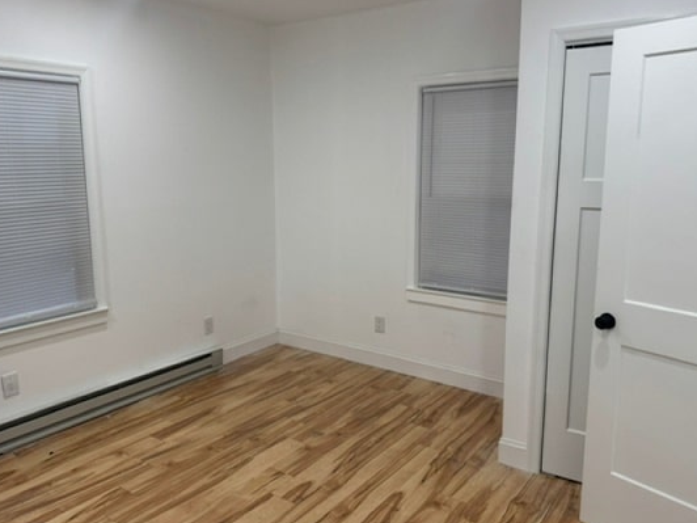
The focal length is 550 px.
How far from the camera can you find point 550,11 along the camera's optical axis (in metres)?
2.54

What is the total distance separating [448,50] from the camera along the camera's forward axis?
3.72 m

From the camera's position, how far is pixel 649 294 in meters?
2.19

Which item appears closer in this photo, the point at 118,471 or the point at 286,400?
the point at 118,471

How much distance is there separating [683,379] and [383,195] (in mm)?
2464

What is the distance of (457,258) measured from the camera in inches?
154

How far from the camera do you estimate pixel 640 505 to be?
7.49ft

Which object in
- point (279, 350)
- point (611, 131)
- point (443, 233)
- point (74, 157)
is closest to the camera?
point (611, 131)

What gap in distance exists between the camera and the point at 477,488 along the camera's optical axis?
2747 millimetres

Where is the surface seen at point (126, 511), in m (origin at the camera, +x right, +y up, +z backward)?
(-1.03, -1.16, -2.56)

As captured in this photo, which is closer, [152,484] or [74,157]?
[152,484]

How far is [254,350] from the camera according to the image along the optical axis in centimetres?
468

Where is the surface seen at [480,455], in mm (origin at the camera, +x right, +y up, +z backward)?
(720, -1061, -3055)

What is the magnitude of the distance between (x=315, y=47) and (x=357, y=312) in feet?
6.91

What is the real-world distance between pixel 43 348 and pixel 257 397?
1368 mm

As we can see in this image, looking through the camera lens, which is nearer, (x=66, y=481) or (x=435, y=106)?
(x=66, y=481)

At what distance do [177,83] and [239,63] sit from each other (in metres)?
0.63

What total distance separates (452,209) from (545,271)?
1257 millimetres

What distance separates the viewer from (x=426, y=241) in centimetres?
404

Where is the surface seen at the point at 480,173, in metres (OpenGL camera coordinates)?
(0.88, 0.59, -3.74)

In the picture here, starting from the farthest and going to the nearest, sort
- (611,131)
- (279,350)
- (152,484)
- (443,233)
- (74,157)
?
1. (279,350)
2. (443,233)
3. (74,157)
4. (152,484)
5. (611,131)

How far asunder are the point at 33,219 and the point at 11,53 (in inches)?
35.6

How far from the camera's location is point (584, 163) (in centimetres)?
259
